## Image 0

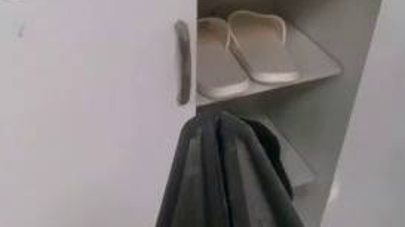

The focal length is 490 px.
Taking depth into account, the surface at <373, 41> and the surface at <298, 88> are 21 centimetres apart.
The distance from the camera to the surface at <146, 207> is 58 centimetres.
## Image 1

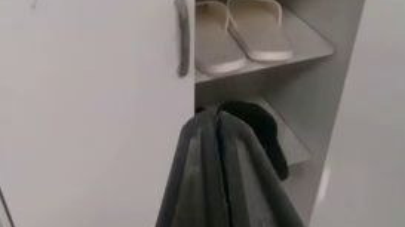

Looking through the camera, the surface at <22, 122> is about 50 centimetres away.
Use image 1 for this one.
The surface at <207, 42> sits 69 centimetres from the camera.
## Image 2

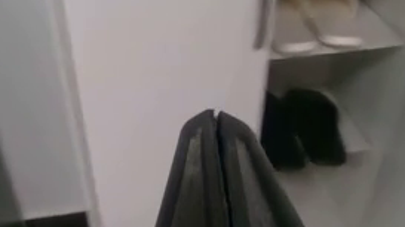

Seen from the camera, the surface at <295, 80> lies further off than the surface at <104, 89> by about 42 centimetres.
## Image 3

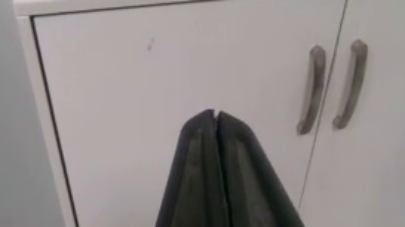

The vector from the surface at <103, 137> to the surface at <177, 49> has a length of 10 centimetres.
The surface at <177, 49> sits 38 centimetres from the camera.
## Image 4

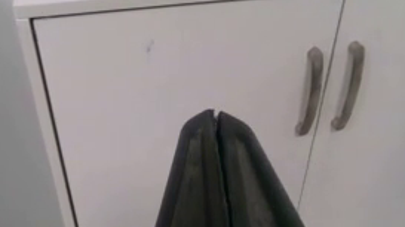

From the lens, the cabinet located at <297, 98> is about 45 centimetres away.
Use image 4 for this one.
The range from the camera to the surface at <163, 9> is 36 centimetres.
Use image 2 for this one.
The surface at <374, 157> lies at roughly 86 centimetres from the camera.
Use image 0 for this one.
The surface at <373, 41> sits 58 centimetres from the camera.
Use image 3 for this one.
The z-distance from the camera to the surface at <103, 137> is 41 centimetres.
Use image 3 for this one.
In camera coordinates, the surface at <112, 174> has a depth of 44 centimetres.
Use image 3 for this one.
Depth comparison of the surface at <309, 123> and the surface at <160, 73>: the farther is the surface at <309, 123>.
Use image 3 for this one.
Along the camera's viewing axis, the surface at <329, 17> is 40 centimetres out.
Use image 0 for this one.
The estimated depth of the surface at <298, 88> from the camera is 78 centimetres.
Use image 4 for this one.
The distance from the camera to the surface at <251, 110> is 44 centimetres.
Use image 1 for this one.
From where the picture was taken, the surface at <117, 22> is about 48 centimetres away.
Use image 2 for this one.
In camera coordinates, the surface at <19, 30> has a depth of 81 centimetres.
